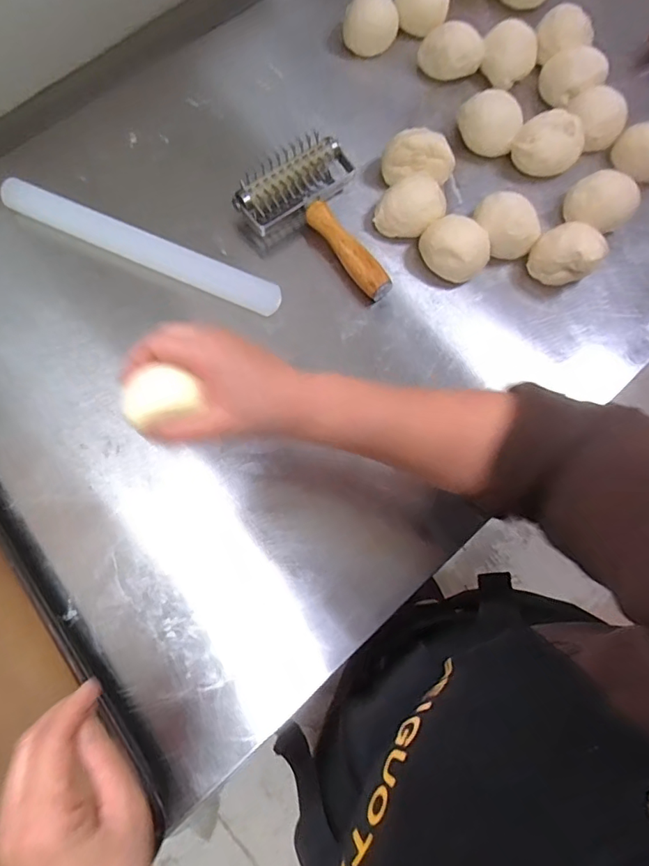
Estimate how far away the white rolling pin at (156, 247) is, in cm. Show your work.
Opposite edges: (0, 190), (281, 304)
True size ≈ 31.8 cm
Size in the image = √((281 - 0)² + (304 - 190)²) = 303 px
Focal length ≈ 500 px
Distance from the camera = focal length · true size / size in the image = 500 · 31.8 / 303 = 52.5 cm
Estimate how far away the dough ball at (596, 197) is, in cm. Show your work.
Opposite edges: (562, 201), (641, 201)
True size ≈ 8.0 cm
Size in the image = 641 - 562 = 79 px
Distance from the camera = focal length · true size / size in the image = 500 · 8.0 / 79 = 50.6 cm
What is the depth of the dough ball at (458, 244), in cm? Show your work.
Opposite edges: (418, 249), (490, 249)
True size ≈ 7.4 cm
Size in the image = 490 - 418 = 72 px
Distance from the camera = focal length · true size / size in the image = 500 · 7.4 / 72 = 51.4 cm
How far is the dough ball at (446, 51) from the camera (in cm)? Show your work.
Opposite edges: (417, 51), (484, 51)
True size ≈ 7.7 cm
Size in the image = 484 - 417 = 67 px
Distance from the camera = focal length · true size / size in the image = 500 · 7.7 / 67 = 57.5 cm
